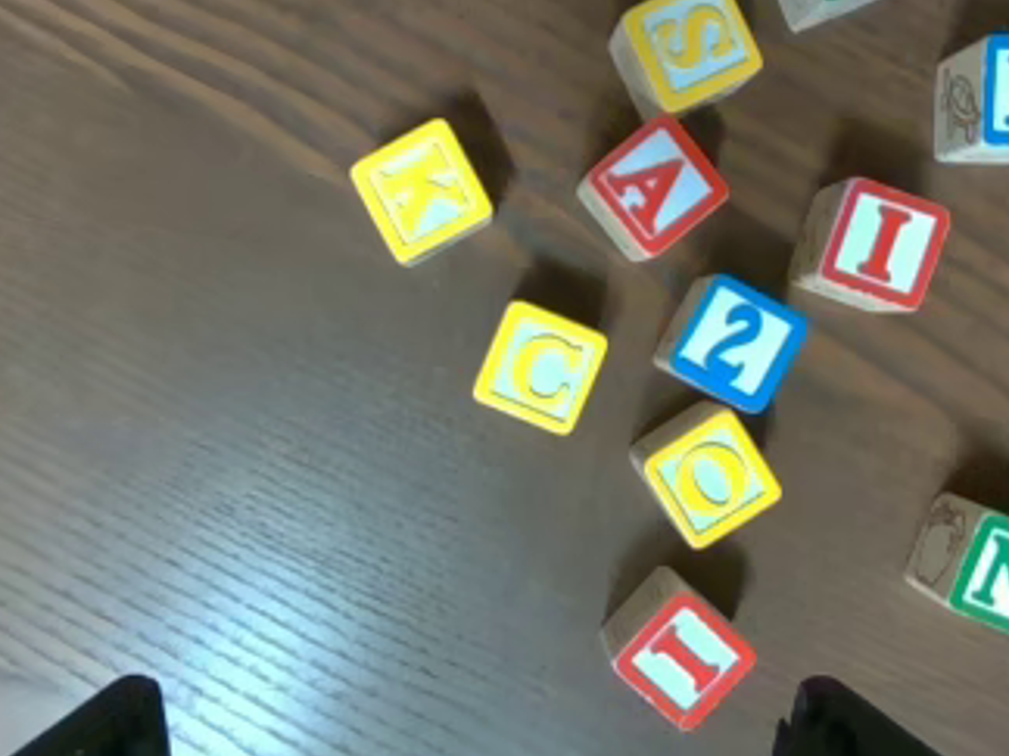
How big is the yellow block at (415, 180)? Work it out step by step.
Real size ≈ 3.1 cm
Endpoints: (394, 140), (448, 242)
Size in the image = √((448 - 394)² + (242 - 140)²) = 115 px
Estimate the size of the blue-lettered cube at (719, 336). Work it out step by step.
Real size ≈ 3.3 cm
Endpoints: (677, 315), (786, 369)
Size in the image = √((786 - 677)² + (369 - 315)²) = 122 px
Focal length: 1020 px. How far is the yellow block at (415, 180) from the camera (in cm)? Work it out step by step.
Depth = focal length × real size / size in the image = 1020 × 3.1 / 115 = 27.5 cm
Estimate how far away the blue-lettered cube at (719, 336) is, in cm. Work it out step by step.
Depth = focal length × real size / size in the image = 1020 × 3.3 / 122 = 27.6 cm
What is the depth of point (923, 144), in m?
0.30
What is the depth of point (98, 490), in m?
0.31
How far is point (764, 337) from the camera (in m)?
0.28
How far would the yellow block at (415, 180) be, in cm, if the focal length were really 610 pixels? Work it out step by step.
Depth = focal length × real size / size in the image = 610 × 3.1 / 115 = 16.4 cm
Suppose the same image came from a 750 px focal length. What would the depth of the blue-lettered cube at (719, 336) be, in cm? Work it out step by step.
Depth = focal length × real size / size in the image = 750 × 3.3 / 122 = 20.3 cm
